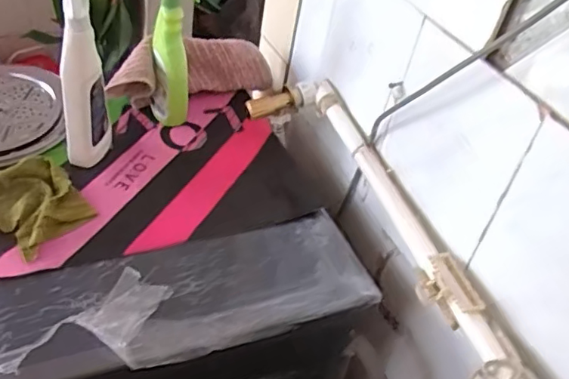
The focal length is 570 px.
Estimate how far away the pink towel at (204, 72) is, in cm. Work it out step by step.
Edge pixels: (106, 87), (268, 65)
True size ≈ 26.1 cm
Apparent size = √((268 − 106)² + (87 − 65)²) = 163 px
Distance = focal length × true size / apparent size = 570 × 26.1 / 163 = 91.3 cm
